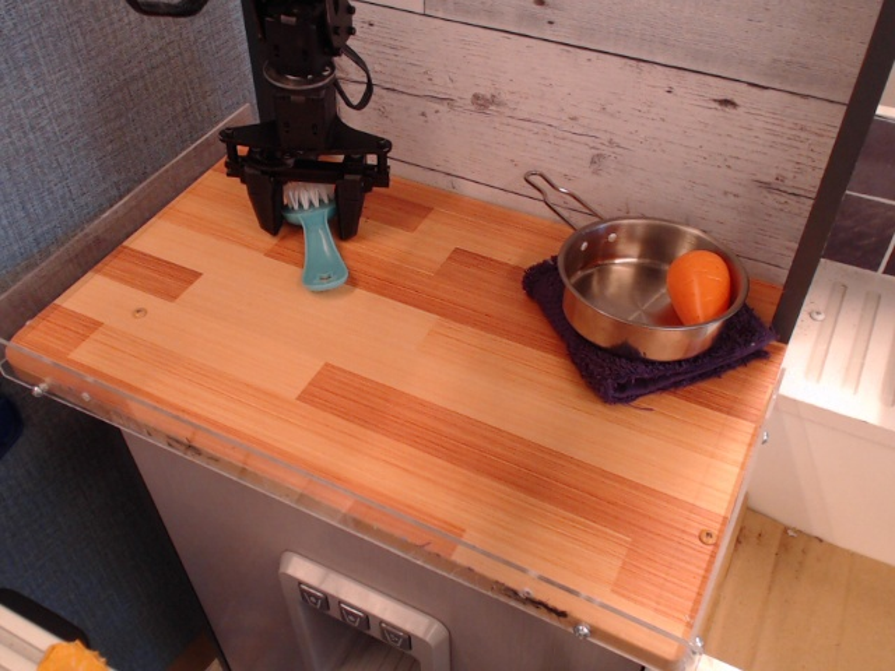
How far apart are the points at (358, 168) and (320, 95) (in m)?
0.053
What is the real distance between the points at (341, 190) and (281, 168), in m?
0.040
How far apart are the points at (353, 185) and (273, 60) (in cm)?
8.5
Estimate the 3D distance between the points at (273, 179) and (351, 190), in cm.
5.1
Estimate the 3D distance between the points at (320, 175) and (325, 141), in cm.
2.6
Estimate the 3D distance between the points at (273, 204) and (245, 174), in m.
0.036
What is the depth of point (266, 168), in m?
0.515
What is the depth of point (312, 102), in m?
0.477
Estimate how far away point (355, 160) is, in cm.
51.5
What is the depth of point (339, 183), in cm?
51.1
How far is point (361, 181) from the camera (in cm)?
51.4
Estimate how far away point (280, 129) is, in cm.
49.0
